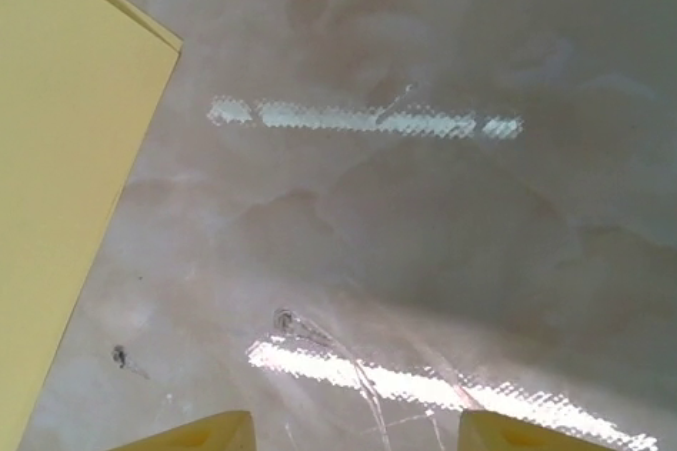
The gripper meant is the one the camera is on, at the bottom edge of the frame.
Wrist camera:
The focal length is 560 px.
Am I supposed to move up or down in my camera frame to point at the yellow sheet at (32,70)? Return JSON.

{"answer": "up"}

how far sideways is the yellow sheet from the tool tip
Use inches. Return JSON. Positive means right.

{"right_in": -3.2}

